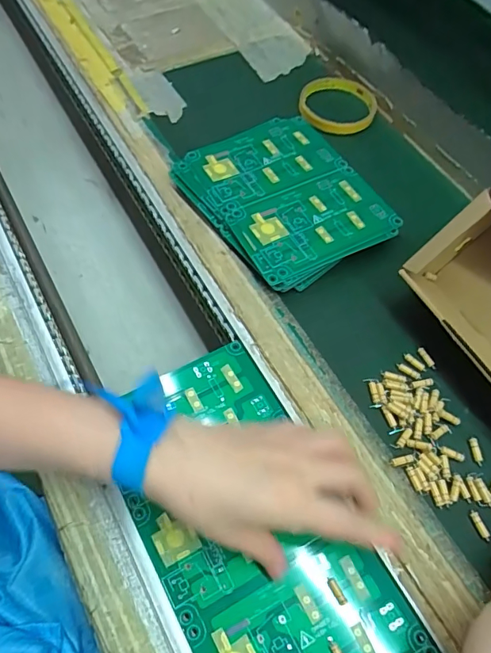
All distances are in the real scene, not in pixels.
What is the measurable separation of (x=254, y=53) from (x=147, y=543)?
0.553 metres

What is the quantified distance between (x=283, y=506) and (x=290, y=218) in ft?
0.853

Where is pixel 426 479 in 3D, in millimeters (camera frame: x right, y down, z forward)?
(129, 109, 326)

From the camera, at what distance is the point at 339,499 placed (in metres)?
0.268

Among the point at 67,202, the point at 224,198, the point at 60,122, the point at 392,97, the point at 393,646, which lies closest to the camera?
the point at 393,646

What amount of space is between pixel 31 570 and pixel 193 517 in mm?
263

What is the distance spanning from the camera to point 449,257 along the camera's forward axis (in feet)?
1.327

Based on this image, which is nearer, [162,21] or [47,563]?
[47,563]

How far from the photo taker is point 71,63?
576 millimetres

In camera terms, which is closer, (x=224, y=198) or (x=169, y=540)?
(x=169, y=540)

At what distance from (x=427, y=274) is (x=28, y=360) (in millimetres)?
339

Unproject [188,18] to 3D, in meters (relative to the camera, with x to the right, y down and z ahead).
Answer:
(-0.074, -0.391, 0.618)

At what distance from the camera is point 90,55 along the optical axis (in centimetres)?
57.9

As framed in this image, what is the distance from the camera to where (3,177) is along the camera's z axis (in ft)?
2.115

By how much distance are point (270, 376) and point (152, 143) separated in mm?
290

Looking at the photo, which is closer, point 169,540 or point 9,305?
point 169,540

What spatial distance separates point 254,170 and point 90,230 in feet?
0.813

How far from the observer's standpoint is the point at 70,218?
23.57 inches

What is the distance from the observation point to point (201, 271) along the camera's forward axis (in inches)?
16.56

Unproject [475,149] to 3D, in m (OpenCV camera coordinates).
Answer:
(0.214, -0.164, 0.452)

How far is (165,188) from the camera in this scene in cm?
46.1

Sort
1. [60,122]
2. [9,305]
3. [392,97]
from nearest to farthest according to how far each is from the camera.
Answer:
[9,305], [392,97], [60,122]

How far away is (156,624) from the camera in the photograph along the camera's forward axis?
279mm
